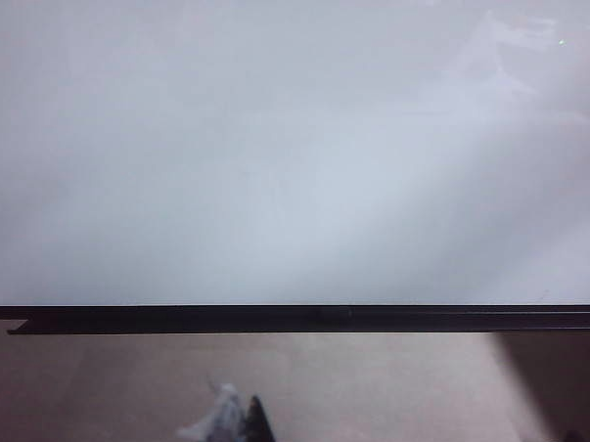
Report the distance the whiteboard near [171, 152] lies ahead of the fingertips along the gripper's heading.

305 millimeters

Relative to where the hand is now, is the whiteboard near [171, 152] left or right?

Left

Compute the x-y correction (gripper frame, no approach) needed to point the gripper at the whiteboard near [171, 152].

92 millimeters to the left, then 43 millimeters down

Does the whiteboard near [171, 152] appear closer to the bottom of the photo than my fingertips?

No

